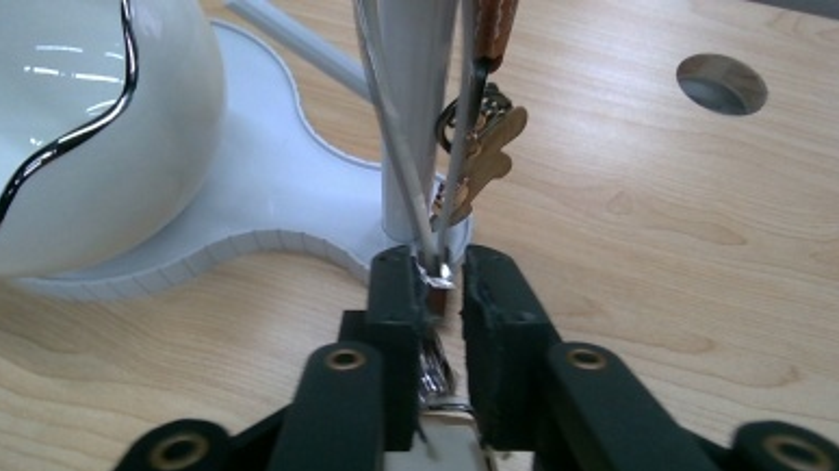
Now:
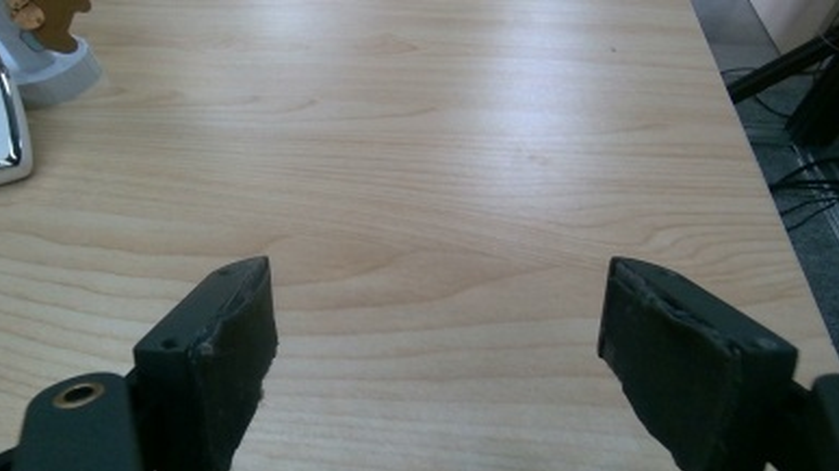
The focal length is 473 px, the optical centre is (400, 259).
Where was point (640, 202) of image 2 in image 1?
out of view
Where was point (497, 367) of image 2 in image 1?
out of view
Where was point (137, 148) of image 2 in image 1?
hidden
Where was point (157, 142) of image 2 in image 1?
hidden
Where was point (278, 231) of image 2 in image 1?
out of view
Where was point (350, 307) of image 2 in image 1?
out of view
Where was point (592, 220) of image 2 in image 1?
out of view
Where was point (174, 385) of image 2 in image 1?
on the gripper
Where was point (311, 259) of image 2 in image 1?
out of view
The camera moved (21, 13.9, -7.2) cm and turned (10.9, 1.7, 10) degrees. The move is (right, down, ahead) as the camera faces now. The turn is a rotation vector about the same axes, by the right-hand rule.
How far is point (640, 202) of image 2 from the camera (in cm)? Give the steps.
In image 1: out of view, so can't triangulate
Depth by eye ≈ 19.7 cm
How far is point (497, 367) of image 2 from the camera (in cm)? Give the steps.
In image 1: out of view, so can't triangulate
Depth by eye ≈ 15.5 cm
